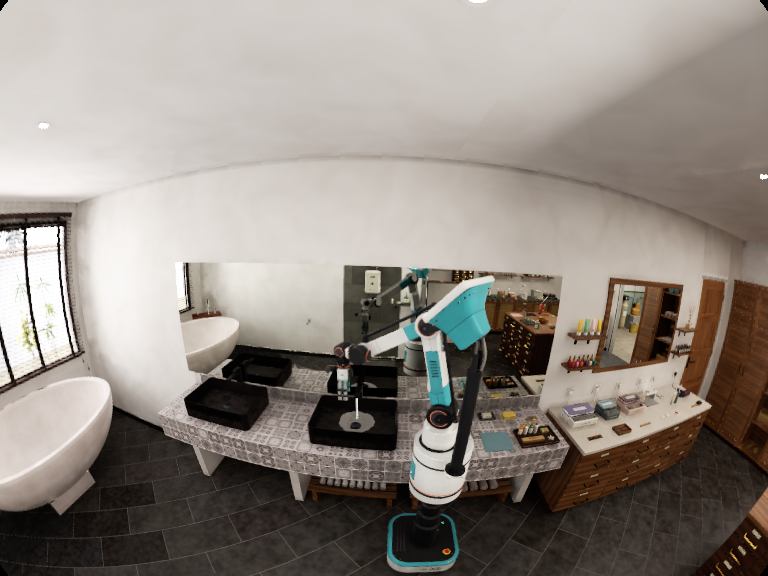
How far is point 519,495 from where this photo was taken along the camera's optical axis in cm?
174.1

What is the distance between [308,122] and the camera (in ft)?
3.780

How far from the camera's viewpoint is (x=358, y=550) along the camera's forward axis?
1393 millimetres

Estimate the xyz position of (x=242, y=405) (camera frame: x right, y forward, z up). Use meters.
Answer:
(-1.051, 1.817, -0.872)

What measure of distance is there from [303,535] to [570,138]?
2.954m

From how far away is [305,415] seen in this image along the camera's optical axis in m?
1.854

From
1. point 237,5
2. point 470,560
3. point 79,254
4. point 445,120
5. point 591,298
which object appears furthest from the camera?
point 79,254

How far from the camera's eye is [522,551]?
1.252m

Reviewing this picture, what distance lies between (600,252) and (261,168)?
102.07 inches

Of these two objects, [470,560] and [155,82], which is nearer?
[155,82]

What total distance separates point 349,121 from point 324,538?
2.619m

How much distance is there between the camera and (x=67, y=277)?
1.805m

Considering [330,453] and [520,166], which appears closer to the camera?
[330,453]

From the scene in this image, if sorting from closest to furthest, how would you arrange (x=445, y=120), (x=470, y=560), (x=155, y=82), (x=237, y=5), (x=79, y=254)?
(x=237, y=5), (x=155, y=82), (x=445, y=120), (x=470, y=560), (x=79, y=254)

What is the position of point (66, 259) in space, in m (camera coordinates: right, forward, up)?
(-3.626, 1.775, 0.325)

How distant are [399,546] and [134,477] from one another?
2.409 meters

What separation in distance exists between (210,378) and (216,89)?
6.743 ft

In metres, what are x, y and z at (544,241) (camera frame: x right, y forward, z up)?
(1.123, 1.763, 0.325)

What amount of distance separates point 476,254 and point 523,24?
1474mm

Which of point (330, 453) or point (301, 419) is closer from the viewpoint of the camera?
point (330, 453)

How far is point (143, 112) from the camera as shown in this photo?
28.21 inches

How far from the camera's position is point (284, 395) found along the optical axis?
2023 millimetres

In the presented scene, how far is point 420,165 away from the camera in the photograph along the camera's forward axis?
172.1cm
